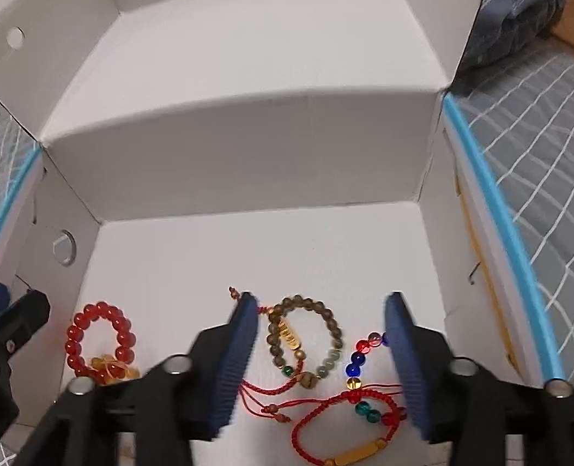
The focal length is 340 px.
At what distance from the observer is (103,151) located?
0.788ft

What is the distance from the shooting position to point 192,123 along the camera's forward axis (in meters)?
0.223

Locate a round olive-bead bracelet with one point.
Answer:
[308, 336]

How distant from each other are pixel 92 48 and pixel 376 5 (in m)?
0.303

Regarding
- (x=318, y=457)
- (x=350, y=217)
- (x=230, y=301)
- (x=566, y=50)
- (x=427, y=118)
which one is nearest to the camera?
(x=318, y=457)

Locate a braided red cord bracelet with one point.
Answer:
(344, 431)

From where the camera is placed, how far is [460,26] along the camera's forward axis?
159mm

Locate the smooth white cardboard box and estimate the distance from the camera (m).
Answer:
[262, 159], 0.250 m

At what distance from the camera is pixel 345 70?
0.205 metres

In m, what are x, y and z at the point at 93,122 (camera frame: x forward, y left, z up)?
(0.221, 0.153, 0.082)

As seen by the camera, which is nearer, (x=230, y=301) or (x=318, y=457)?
(x=318, y=457)

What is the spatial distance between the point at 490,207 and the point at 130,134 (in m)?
0.245

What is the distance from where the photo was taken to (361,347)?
21.8 centimetres

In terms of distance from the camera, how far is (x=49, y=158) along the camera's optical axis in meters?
0.239

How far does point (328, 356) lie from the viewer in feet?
0.729

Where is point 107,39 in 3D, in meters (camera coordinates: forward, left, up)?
(0.293, 0.209, 0.211)

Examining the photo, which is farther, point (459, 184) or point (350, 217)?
point (350, 217)

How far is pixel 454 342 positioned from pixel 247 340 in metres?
0.170

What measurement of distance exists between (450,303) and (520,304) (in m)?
0.097

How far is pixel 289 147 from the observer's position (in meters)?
0.240
